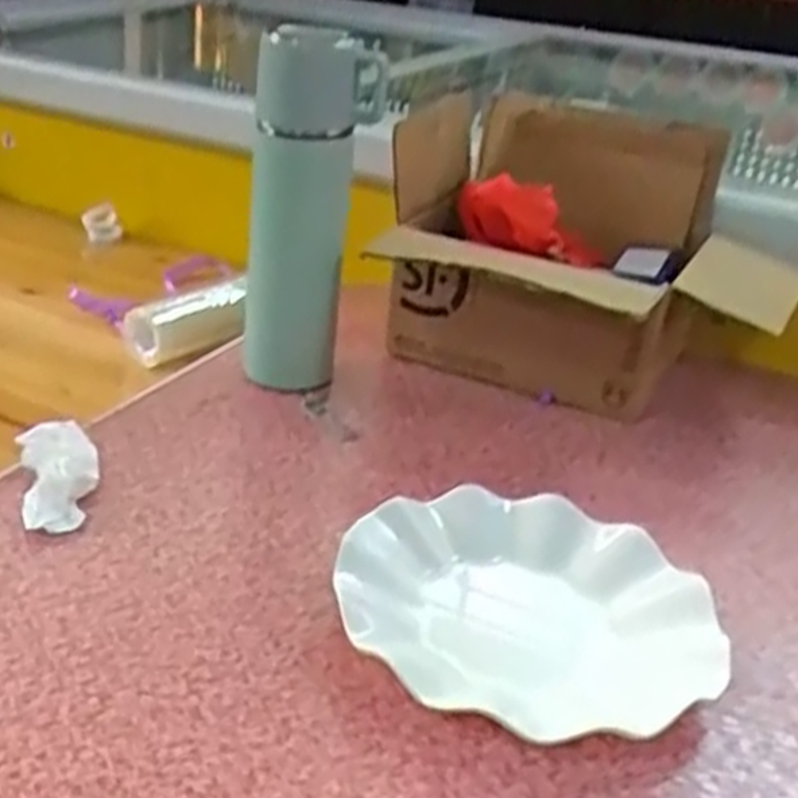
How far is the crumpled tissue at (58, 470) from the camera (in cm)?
63.0
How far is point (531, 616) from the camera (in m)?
0.529
